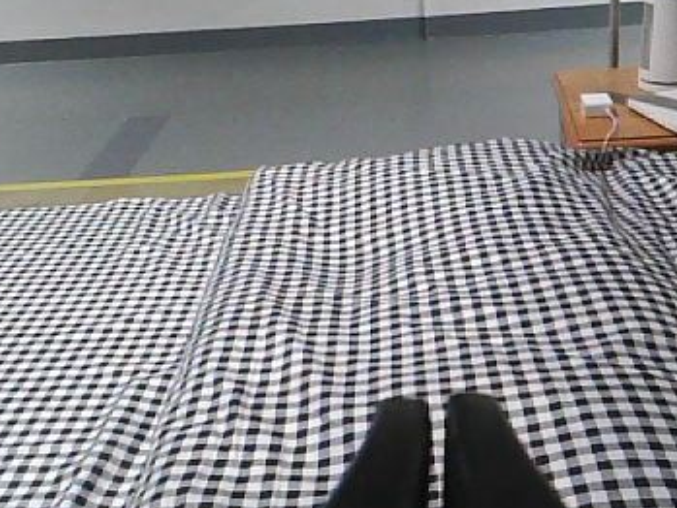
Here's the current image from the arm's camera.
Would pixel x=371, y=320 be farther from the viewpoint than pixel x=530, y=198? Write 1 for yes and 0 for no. 0
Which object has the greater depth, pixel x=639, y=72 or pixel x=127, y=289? pixel x=639, y=72
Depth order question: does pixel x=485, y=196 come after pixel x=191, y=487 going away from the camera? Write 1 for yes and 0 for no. 1
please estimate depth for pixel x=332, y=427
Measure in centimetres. 79.9
